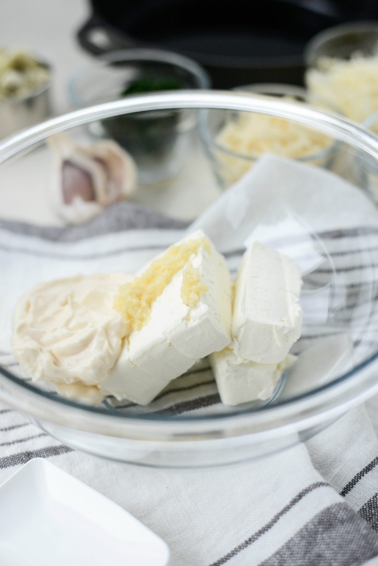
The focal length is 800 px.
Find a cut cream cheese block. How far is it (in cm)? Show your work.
Pixel: (176, 327)
Edges: (128, 398), (224, 259)
Apparent span = √((224 - 128)² + (398 - 259)²) = 169 px
Actual span ≈ 8.0 cm
Distance from the camera = focal length × actual span / apparent span = 800 × 8.0 / 169 = 37.9 cm
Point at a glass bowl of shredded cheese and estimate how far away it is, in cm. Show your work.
Pixel: (262, 135)
Edges: (204, 142), (331, 137)
Apparent span = √((331 - 204)² + (142 - 137)²) = 127 px
Actual span ≈ 8.2 cm
Distance from the camera = focal length × actual span / apparent span = 800 × 8.2 / 127 = 51.7 cm
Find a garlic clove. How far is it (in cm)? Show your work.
Pixel: (89, 176)
Edges: (54, 180), (136, 171)
Apparent span = √((136 - 54)² + (180 - 171)²) = 82 px
Actual span ≈ 5.5 cm
Distance from the camera = focal length × actual span / apparent span = 800 × 5.5 / 82 = 53.7 cm
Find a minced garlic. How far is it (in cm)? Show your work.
Pixel: (158, 280)
Edges: (122, 314), (209, 242)
Apparent span = √((209 - 122)² + (314 - 242)²) = 113 px
Actual span ≈ 5.6 cm
Distance from the camera = focal length × actual span / apparent span = 800 × 5.6 / 113 = 39.6 cm
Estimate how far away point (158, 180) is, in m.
0.585
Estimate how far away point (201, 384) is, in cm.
39.8
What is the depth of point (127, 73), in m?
0.626
